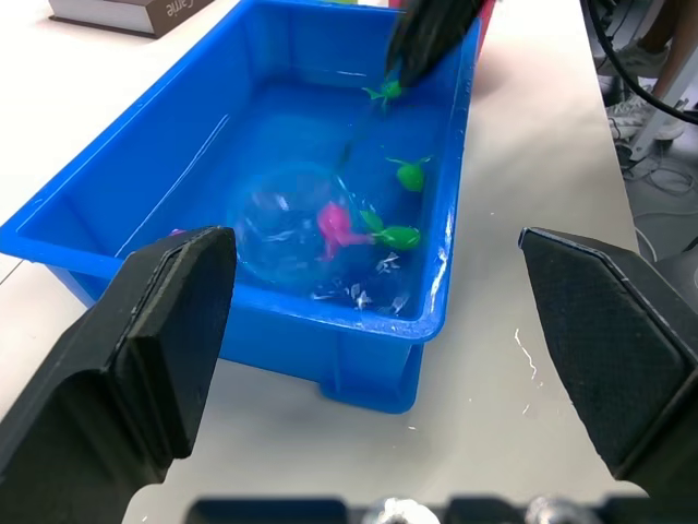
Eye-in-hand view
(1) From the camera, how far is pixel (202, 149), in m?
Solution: 0.292
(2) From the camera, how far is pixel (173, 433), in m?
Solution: 0.065
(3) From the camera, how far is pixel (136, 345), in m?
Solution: 0.057
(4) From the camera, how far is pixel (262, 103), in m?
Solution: 0.346
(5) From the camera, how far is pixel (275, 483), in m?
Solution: 0.183
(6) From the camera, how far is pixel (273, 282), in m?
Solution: 0.229
